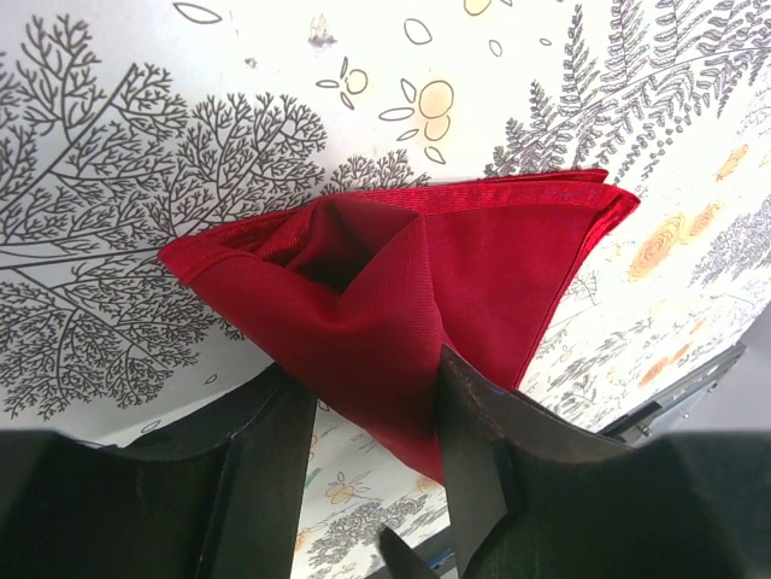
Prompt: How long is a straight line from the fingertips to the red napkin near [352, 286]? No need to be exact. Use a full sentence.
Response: The gap between the jaw tips and the red napkin is about 4 centimeters.

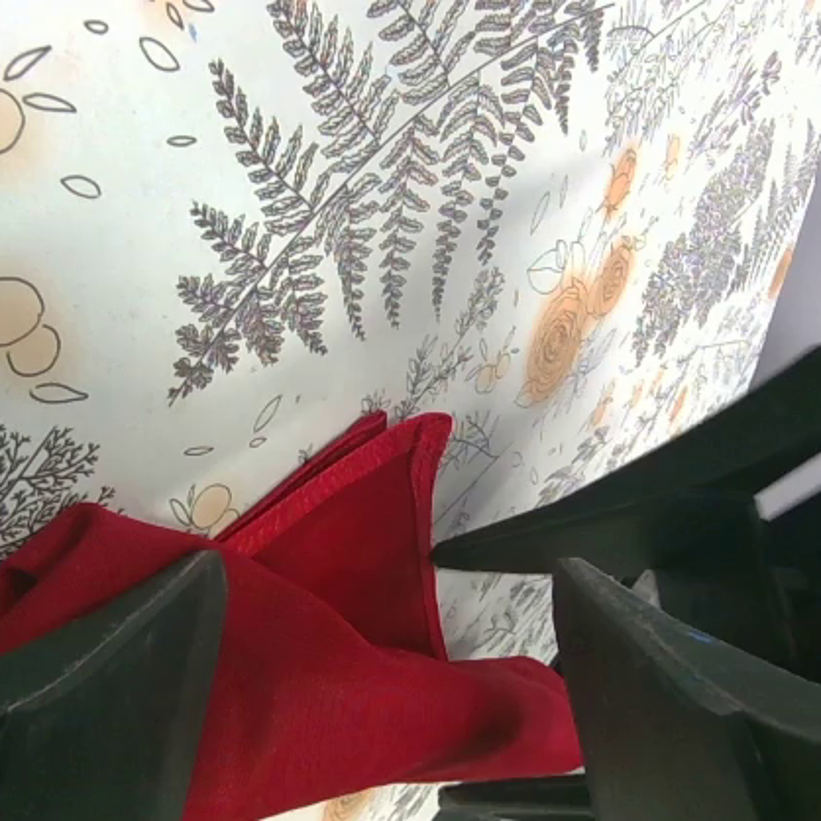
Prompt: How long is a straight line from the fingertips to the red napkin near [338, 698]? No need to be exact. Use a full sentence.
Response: The gap between the jaw tips and the red napkin is about 4 centimeters.

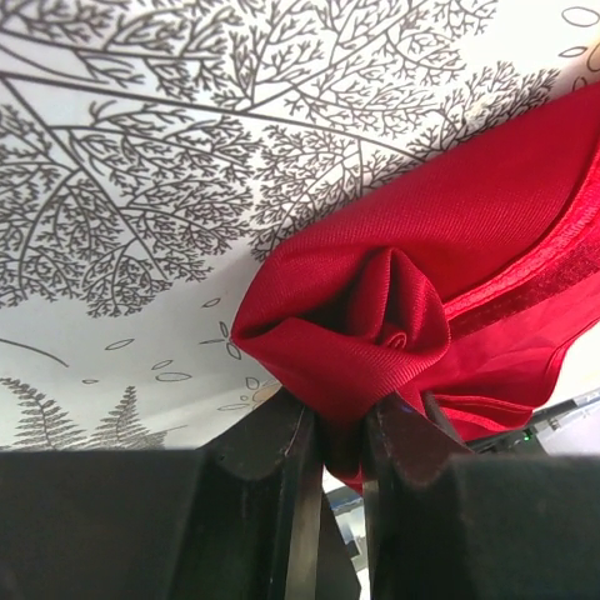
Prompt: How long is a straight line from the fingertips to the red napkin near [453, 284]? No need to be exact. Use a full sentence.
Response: The gap between the jaw tips and the red napkin is about 4 centimeters.

